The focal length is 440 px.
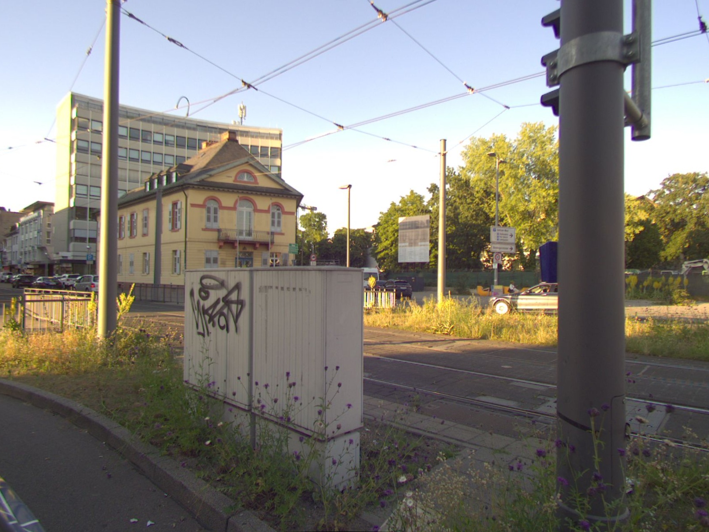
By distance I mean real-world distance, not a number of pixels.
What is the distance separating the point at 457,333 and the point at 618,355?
11.9 feet

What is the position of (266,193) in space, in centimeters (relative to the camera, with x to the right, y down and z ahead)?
(-783, -616, 3881)

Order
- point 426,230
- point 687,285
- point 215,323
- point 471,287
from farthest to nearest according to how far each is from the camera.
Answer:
point 426,230
point 471,287
point 687,285
point 215,323

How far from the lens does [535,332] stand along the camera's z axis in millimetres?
11635

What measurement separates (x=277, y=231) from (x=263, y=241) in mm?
1566

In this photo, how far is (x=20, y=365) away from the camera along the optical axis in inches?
262

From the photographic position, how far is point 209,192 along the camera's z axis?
121 feet

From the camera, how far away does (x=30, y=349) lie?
757cm

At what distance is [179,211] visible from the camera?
122 ft

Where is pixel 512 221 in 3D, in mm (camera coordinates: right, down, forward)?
(19873, -5509, 56382)

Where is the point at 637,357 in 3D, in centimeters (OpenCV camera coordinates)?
(542, 170, 860)

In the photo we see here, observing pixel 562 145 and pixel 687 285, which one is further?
pixel 687 285

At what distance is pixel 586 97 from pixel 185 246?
1477 inches

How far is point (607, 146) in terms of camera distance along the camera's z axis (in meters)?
1.85

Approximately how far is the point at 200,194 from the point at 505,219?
3801 centimetres

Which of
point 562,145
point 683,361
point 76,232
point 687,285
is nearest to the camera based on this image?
point 562,145

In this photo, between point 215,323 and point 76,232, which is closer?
point 215,323

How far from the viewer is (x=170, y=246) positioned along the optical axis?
126ft

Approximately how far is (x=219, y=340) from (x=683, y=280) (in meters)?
42.1

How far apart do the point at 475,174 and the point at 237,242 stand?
3809 cm

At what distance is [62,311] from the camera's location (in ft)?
38.0

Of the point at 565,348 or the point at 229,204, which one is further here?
the point at 229,204

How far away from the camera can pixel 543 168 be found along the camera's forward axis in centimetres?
5630
